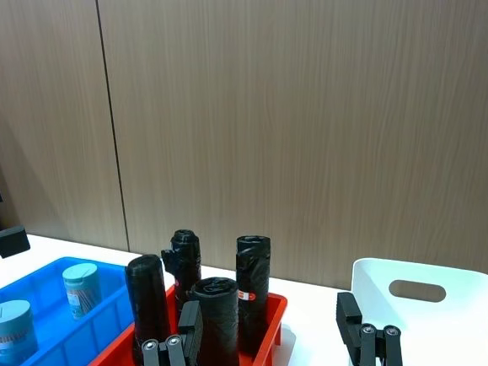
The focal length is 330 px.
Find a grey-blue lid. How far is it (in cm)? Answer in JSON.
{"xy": [13, 315], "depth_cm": 40.7}
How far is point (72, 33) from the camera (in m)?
0.64
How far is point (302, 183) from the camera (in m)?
0.59
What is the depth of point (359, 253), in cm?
59.7
